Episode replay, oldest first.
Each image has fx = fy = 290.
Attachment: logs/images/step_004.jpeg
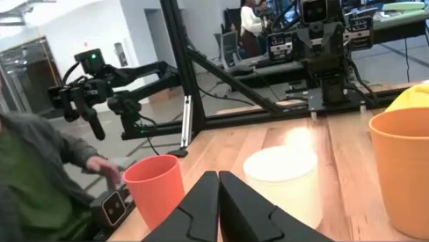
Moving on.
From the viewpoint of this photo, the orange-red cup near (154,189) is 13.9 inches away.
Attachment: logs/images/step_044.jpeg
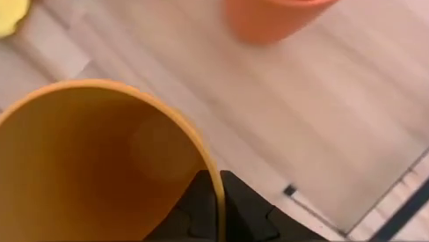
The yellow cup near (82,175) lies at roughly 5.5 inches from the camera.
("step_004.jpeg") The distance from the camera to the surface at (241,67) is 48.2 inches.
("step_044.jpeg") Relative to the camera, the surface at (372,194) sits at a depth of 9.3 inches.
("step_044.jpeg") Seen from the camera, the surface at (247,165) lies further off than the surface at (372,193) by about 1.9 inches.
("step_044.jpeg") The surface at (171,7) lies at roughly 9.4 inches from the camera.
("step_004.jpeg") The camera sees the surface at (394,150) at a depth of 11.0 inches.
